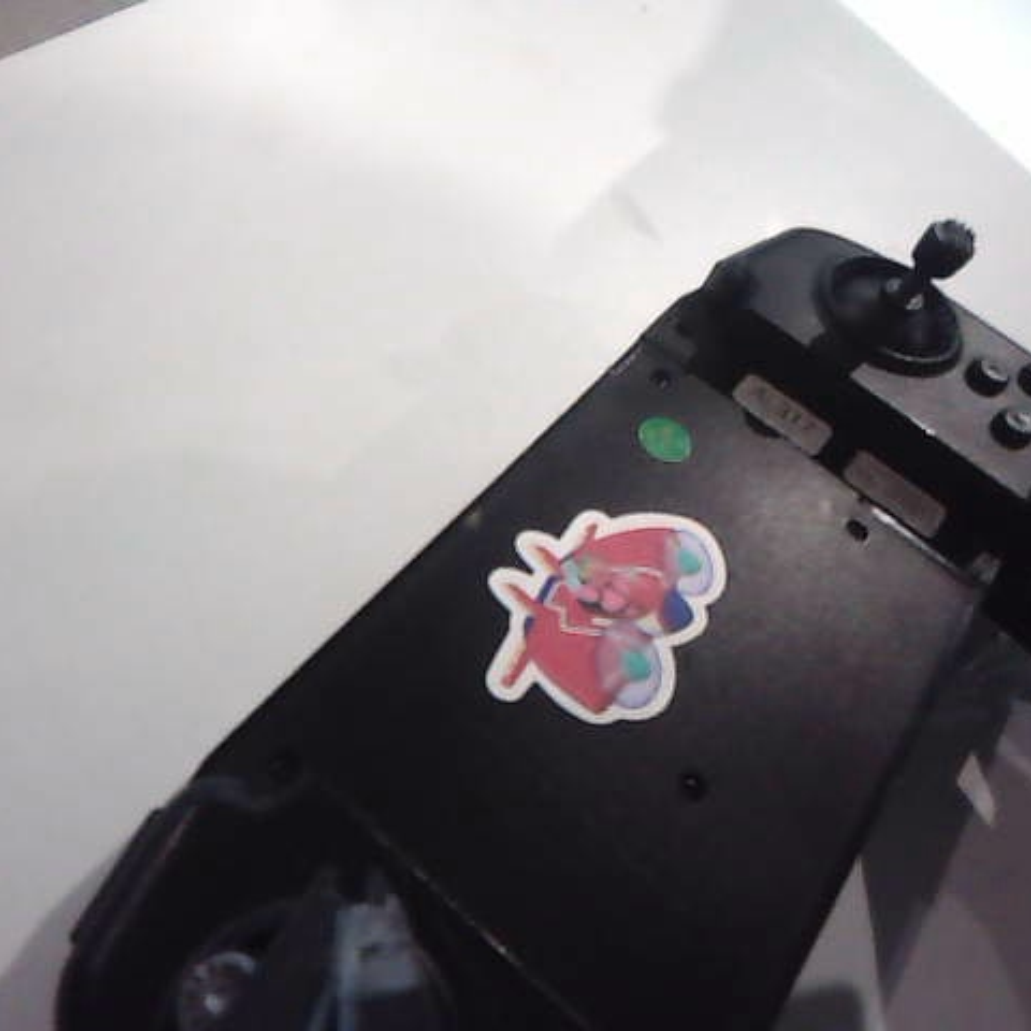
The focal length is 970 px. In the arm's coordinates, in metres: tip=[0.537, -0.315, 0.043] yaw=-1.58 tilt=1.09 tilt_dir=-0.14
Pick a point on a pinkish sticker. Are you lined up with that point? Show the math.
Pinkish sticker: at (611, 591)
Where the gripper would land if lowered vertically: (265, 991)
Gap right in the image ≈ 0.048 m
Gap up in the image ≈ 0.061 m
Image right, in the arm's axes = (cos(yaw), sin(yaw)) = (cos(-1.58), sin(-1.58)) = (-0.009, -1.000)
Image up, in the arm's axes = (-sin(yaw), cos(yaw)) = (1.000, -0.009)
Move = gap right × image right + gap up × image up = 0.048 × (-0.009, -1.000) + 0.061 × (1.000, -0.009) = (0.061, -0.049) m
Goal = tip + move = (0.537, -0.315) + (0.061, -0.049) = (0.598, -0.364) m
Length of the move = √(0.061² + (-0.049)²) = 0.078 m
Lined up (within 0.02 m)? 0.078 ≥ 0.02, so no
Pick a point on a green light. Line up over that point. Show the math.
Green light: at (664, 439)
Where the gripper would land if lowered vertically: (265, 991)
Gap right in the image ≈ 0.062 m
Gap up in the image ≈ 0.097 m
Image right, in the arm's axes = (cos(yaw), sin(yaw)) = (cos(-1.58), sin(-1.58)) = (-0.009, -1.000)
Image up, in the arm's axes = (-sin(yaw), cos(yaw)) = (1.000, -0.009)
Move = gap right × image right + gap up × image up = 0.062 × (-0.009, -1.000) + 0.097 × (1.000, -0.009) = (0.096, -0.063) m
Goal = tip + move = (0.537, -0.315) + (0.096, -0.063) = (0.633, -0.378) m
Length of the move = √(0.096² + (-0.063)²) = 0.115 m
Lined up before the move (within 0.02 m)? 0.115 ≥ 0.02, so no
